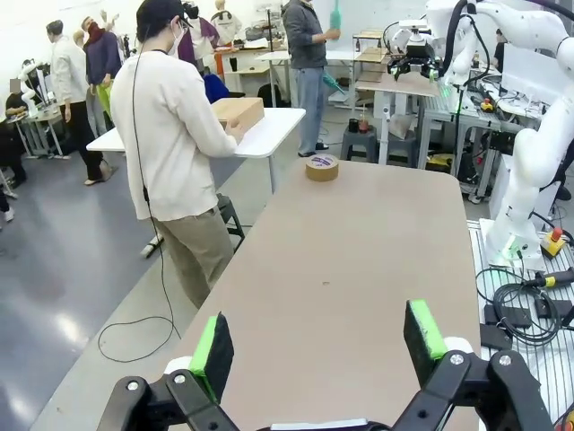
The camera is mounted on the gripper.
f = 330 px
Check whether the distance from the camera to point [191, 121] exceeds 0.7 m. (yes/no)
Yes
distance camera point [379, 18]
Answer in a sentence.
From where the picture was taken, point [379, 18] is about 4.02 m away.
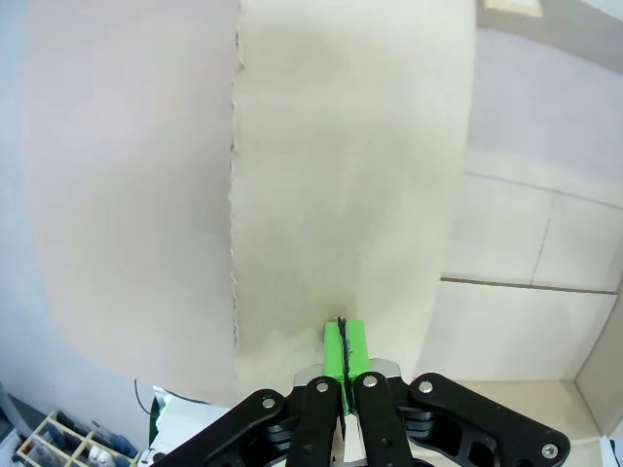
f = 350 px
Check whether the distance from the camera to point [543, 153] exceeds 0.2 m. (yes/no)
Yes
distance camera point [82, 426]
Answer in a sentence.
From where the picture was taken, point [82, 426] is about 2.23 m away.
